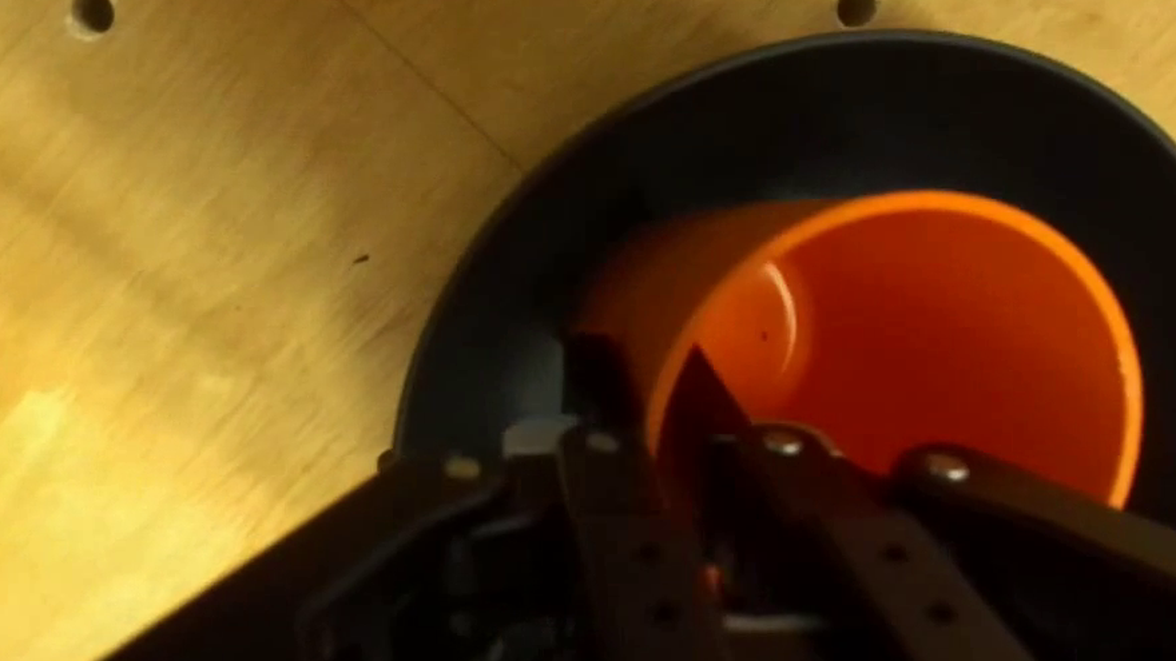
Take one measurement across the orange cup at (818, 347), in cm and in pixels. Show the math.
Physical size ≈ 8.2 cm
Edges: (613, 346), (1136, 349)
Size in pixels = √((1136 - 613)² + (349 - 346)²) = 523 px
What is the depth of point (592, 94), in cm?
23.0
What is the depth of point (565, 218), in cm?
19.0
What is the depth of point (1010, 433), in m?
0.176
